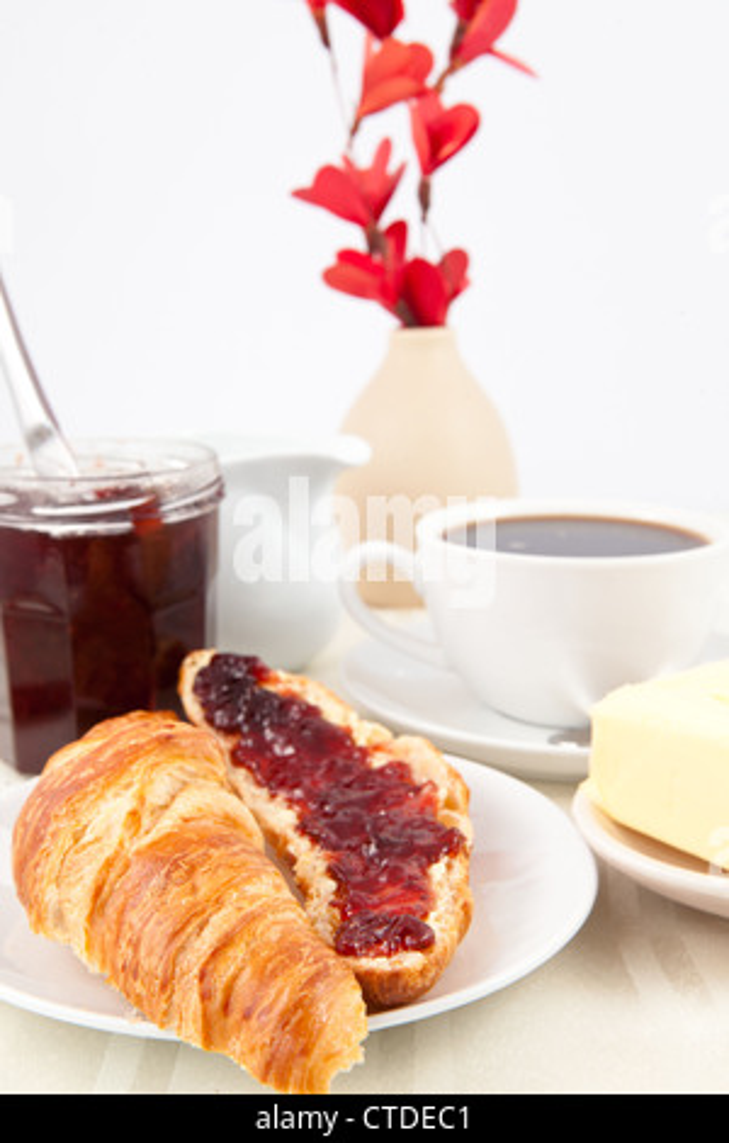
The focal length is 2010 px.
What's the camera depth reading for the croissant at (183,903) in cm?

54.1

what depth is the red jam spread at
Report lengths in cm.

61.1

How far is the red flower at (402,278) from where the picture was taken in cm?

83.5

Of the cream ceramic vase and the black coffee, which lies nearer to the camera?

black coffee

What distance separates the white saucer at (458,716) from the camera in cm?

71.2

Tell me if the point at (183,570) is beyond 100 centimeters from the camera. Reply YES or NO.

NO

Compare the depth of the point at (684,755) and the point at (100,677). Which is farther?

point at (100,677)

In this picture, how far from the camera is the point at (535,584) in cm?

67.3

